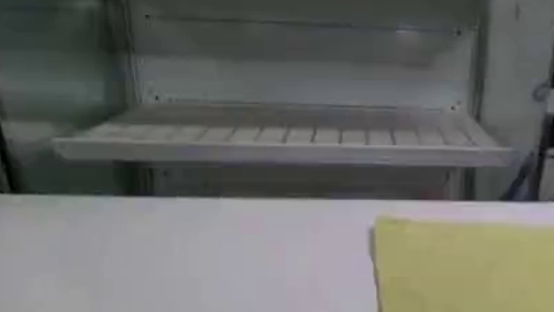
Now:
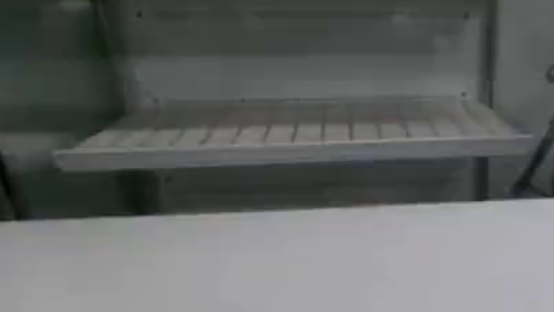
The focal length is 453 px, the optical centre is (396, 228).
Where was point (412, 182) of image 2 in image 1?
[401, 190]
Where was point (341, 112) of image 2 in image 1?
[332, 118]
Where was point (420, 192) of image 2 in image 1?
[408, 200]
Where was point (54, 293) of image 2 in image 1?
[40, 254]
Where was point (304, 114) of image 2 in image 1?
[297, 117]
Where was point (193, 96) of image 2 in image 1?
[194, 95]
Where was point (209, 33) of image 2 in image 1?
[213, 37]
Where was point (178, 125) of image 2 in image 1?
[176, 121]
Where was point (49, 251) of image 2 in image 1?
[40, 219]
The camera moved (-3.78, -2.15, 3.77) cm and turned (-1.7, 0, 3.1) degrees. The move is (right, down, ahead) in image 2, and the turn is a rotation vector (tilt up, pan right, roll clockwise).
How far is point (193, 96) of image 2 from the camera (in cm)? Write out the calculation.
Same point in image 1: (194, 95)
Lens distortion: small
Corrected for the turn = (194, 95) rotated by (1.7, 0, -3.1) degrees = (185, 92)
Disparity in x = 185 − 193 = -8 px, too small to triangulate
Estimated depth ≈ 112.5 cm
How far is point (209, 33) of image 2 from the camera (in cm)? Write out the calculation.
Same point in image 1: (213, 37)
Lens distortion: small
Corrected for the turn = (213, 37) rotated by (1.7, 0, -3.1) degrees = (200, 31)
Disparity in x = 200 − 209 = -9 px, too small to triangulate
Estimated depth ≈ 107.3 cm
